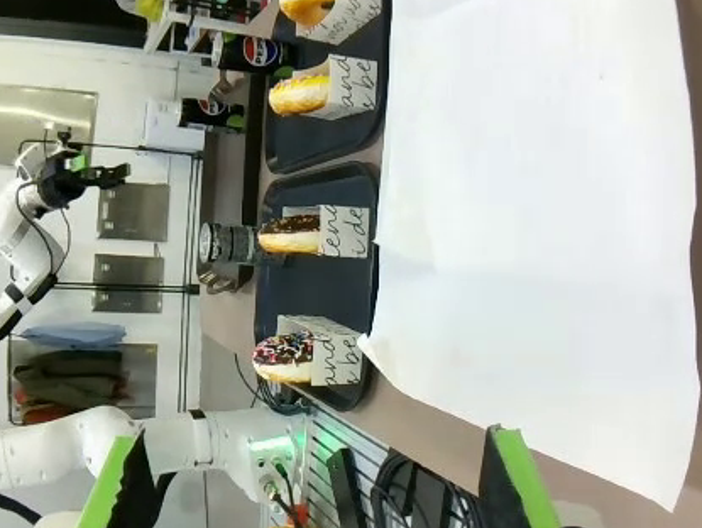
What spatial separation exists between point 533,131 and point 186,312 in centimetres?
370.8

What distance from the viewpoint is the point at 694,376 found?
0.278 metres

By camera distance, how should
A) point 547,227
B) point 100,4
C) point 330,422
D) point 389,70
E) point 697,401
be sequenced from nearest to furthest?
point 697,401 → point 547,227 → point 389,70 → point 330,422 → point 100,4

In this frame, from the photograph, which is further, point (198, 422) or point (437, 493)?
point (198, 422)

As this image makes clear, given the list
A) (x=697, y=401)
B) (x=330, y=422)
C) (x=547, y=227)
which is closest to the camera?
(x=697, y=401)

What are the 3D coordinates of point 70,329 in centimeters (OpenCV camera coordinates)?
(-177.8, 41.2, 362.9)

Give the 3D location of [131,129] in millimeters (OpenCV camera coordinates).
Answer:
(-1270, -795, 3387)

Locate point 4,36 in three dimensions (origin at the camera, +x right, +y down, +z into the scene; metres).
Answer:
(-1.975, -1.345, 3.015)

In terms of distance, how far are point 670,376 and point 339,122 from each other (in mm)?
449

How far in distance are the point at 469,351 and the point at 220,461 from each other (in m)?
0.728

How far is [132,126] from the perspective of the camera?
3389mm

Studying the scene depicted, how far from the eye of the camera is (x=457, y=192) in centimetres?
45.3

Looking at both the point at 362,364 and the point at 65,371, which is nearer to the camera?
the point at 362,364

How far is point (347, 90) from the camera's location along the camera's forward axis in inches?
23.26

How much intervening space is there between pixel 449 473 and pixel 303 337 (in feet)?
0.688

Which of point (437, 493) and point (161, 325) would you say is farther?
point (161, 325)

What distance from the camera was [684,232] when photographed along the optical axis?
28.9 cm

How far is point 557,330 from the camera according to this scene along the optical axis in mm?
372

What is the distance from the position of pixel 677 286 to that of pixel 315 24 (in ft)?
1.551

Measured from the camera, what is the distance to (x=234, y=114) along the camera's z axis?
86.8cm

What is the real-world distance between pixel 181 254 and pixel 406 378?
351.5 cm

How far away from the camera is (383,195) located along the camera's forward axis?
535 mm

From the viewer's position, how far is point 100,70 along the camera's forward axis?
3.270m
